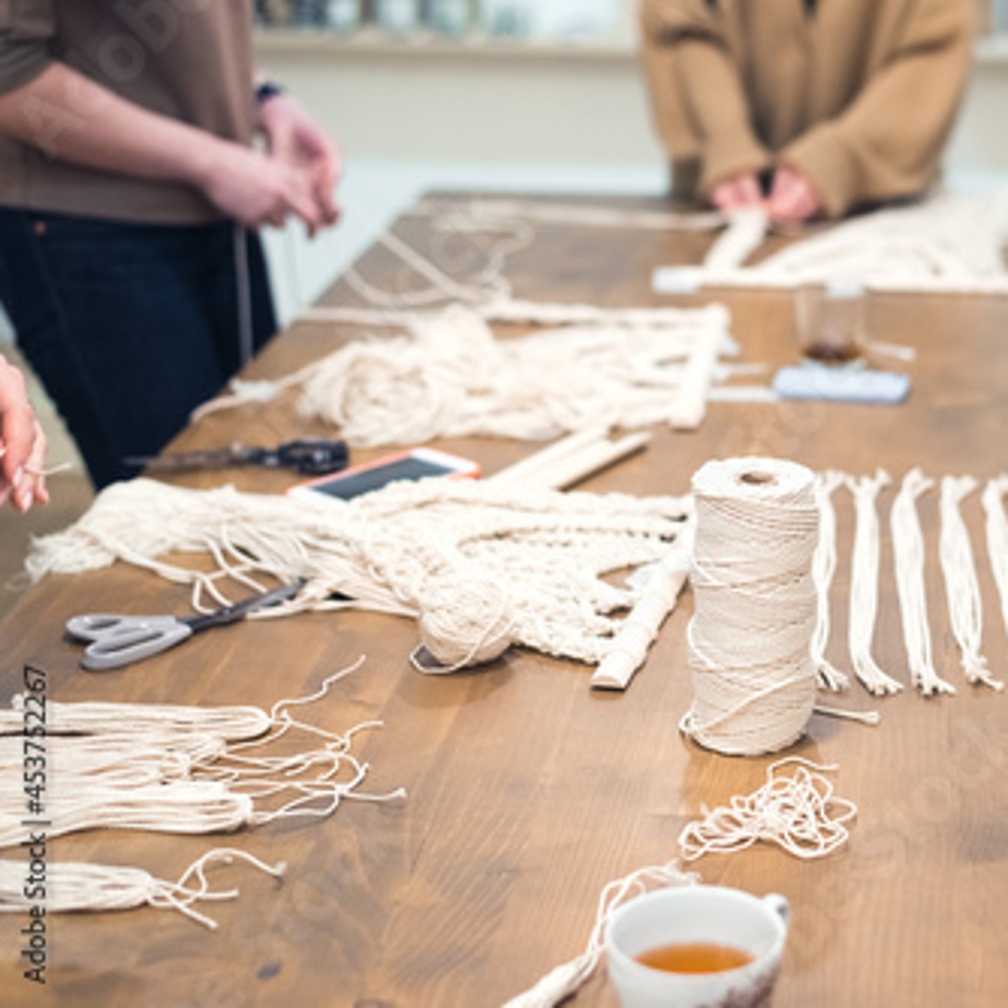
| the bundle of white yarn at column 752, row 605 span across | 0.09 m |
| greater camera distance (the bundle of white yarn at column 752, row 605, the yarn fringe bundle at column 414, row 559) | The yarn fringe bundle |
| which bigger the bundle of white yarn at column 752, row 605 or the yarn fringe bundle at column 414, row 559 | The yarn fringe bundle |
